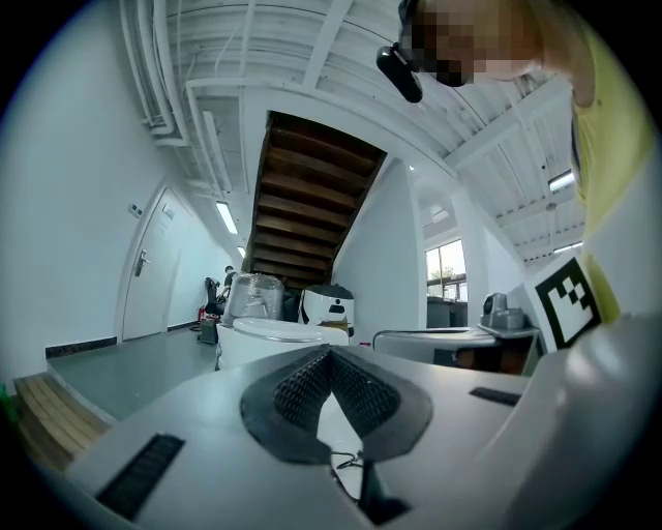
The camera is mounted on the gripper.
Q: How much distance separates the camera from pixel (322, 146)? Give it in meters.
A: 1.392 meters
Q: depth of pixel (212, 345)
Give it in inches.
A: 79.4 inches
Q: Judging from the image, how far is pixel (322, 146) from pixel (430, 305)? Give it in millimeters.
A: 1914 millimeters
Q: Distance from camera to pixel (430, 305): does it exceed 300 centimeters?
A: No
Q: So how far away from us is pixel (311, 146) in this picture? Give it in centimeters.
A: 140.5 centimeters
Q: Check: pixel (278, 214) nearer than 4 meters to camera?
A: Yes
